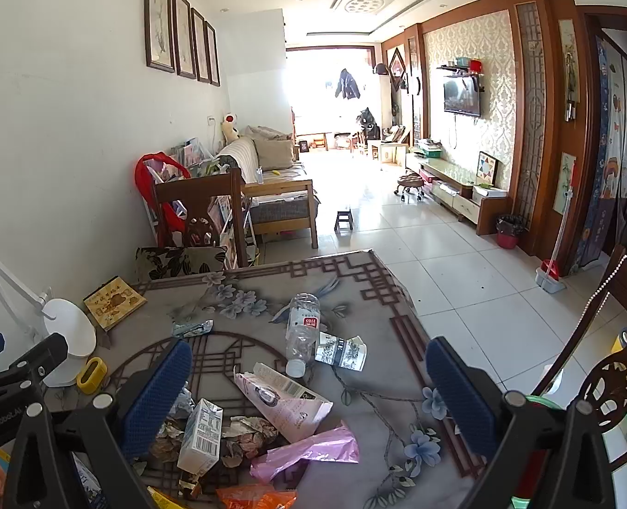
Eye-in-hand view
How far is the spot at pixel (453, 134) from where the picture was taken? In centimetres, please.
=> approximately 303.0 centimetres
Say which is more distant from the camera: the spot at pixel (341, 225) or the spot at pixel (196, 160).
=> the spot at pixel (341, 225)
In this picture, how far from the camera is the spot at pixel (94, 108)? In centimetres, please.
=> approximately 71.6 centimetres
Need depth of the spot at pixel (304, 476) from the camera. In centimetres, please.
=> approximately 30.2 centimetres
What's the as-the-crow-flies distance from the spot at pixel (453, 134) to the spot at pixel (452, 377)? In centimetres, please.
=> approximately 373.5 centimetres
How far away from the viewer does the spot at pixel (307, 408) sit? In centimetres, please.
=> approximately 35.5 centimetres
